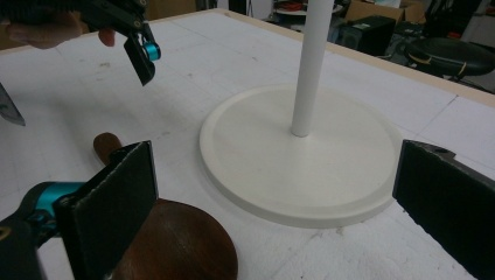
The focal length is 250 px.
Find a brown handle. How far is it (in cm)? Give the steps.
Pixel: (107, 144)
Opposite edges: (98, 154), (115, 137)
Size in pixels = sqrt((115 - 98)**2 + (154 - 137)**2) = 24 px
Physical size ~ 2.4 cm
Distance from the camera = focal length * physical size / size in pixels = 250 * 2.4 / 24 = 25.0 cm
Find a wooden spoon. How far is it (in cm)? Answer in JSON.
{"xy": [181, 247], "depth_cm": 16.6}
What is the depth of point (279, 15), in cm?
278.4
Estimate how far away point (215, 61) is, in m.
0.433
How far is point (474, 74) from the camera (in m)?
0.933
